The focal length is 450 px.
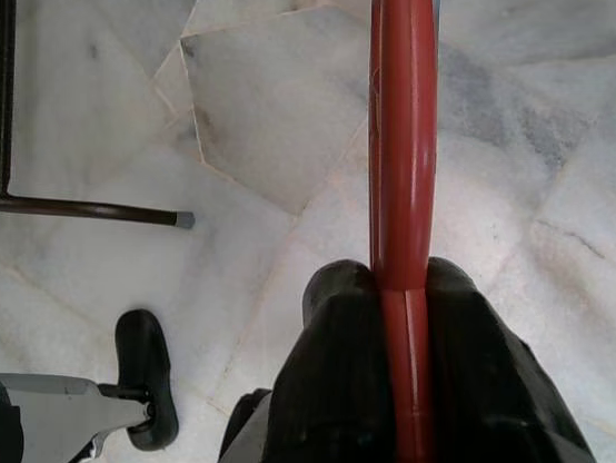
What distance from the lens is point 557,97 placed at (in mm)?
620

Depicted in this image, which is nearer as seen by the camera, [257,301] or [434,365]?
[434,365]

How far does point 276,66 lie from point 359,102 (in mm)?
140

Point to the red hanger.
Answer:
(404,135)

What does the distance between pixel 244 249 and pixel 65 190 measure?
301mm

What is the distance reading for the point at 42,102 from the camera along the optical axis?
2.379ft

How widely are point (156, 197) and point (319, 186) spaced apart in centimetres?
24.7

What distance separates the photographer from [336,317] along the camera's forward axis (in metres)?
0.069

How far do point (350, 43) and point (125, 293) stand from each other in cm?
50.1

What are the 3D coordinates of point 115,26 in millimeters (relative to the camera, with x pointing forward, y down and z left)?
(725, -329, 309)

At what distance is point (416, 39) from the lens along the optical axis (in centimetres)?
7.4

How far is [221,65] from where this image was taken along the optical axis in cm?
69.1

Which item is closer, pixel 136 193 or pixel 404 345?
pixel 404 345

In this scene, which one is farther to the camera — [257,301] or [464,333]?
[257,301]

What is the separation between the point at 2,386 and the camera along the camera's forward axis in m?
0.355

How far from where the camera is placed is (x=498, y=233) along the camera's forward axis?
2.010 feet

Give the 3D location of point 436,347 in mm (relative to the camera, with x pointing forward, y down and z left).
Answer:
(69, 18, -20)

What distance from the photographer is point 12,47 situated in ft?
2.012
